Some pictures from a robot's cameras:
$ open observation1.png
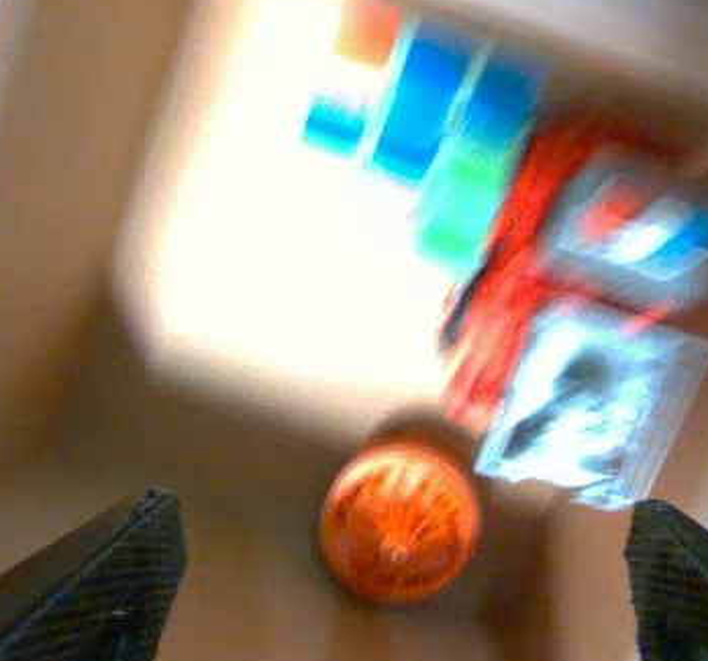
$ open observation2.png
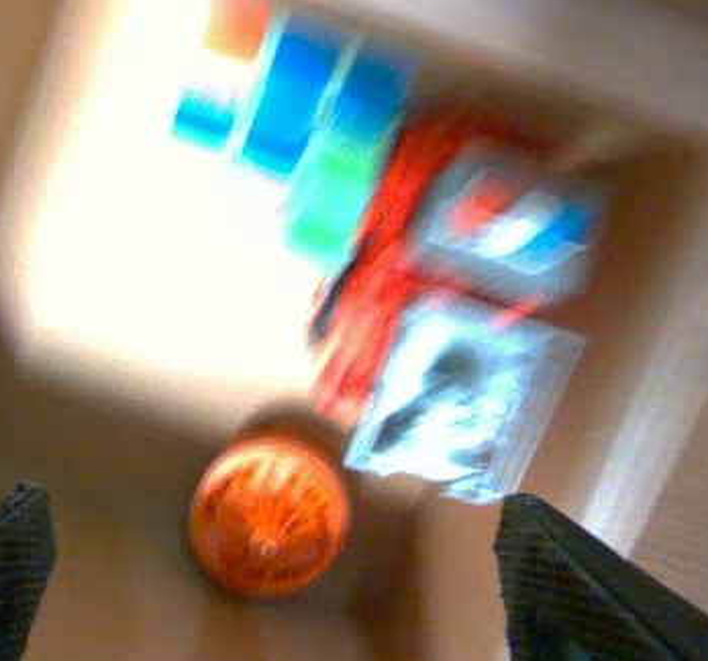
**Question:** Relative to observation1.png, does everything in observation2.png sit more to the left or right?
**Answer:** left

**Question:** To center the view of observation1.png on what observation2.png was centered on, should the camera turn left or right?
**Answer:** right

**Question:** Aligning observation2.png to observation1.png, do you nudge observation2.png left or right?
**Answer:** right

